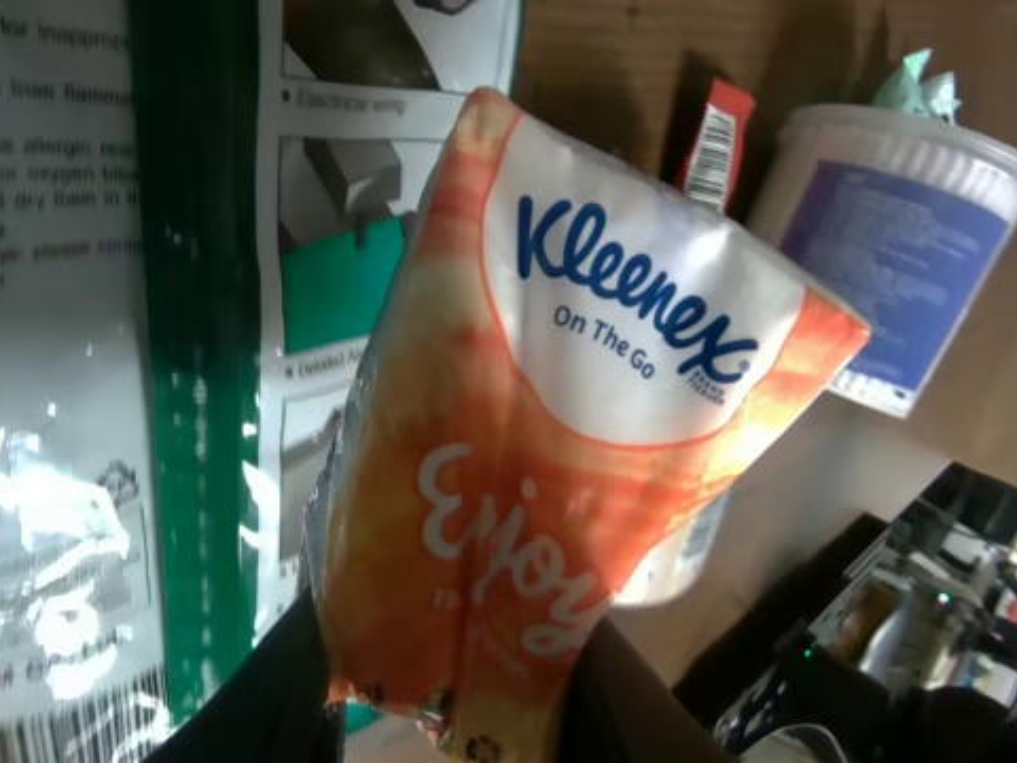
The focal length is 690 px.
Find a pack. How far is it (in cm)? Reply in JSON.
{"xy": [594, 427], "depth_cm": 7.2}
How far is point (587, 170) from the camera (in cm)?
7.1
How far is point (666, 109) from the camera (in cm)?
20.3
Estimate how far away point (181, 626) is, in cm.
13.6
